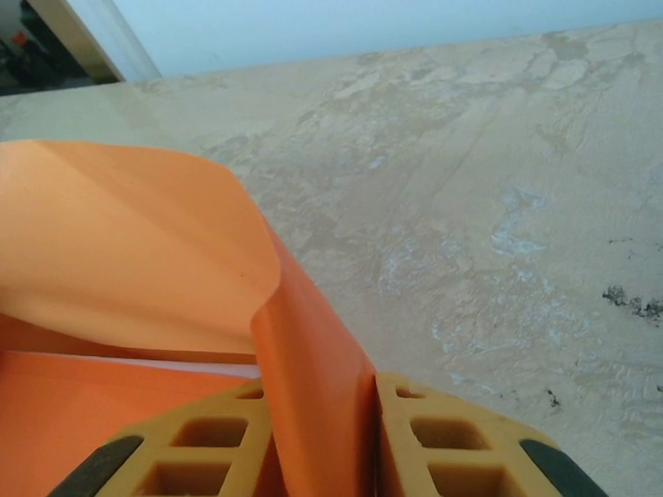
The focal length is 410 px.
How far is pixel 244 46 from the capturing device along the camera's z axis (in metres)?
0.50

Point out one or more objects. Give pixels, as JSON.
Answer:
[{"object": "paper", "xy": [124, 238]}]

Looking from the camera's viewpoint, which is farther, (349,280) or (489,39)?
(489,39)

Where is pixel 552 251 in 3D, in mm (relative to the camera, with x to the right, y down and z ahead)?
(140, 3, 254)

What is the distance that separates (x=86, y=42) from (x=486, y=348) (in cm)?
63.2

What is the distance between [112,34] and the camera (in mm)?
536

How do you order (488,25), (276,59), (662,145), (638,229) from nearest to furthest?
(638,229)
(662,145)
(488,25)
(276,59)

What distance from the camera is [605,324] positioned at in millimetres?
223

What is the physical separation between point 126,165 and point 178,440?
49 millimetres

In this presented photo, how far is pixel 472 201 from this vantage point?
29.0 cm

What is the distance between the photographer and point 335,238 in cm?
30.2

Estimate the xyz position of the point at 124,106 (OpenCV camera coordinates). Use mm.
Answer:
(-246, -169, 489)

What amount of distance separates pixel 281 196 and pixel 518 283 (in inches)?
7.53

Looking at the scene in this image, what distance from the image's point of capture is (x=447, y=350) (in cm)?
23.7

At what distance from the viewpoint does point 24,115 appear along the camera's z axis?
542 millimetres

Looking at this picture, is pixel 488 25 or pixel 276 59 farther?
pixel 276 59

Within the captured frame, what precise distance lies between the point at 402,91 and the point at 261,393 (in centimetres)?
34.8

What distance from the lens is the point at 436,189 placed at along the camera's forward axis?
0.993 feet
